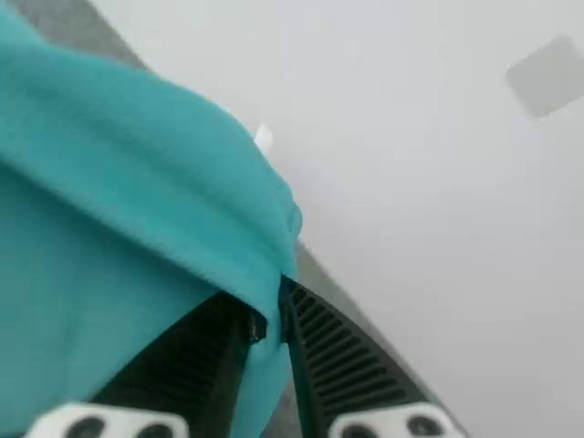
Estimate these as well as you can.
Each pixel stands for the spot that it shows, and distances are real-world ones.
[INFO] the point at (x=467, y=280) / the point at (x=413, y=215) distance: 10.6 centimetres
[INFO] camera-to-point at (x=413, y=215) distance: 51.3 centimetres
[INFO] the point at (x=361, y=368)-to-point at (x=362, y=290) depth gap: 50.1 centimetres
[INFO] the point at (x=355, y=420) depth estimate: 7.7 centimetres
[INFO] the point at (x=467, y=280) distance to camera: 51.7 centimetres
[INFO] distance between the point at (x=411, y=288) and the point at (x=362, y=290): 7.2 centimetres
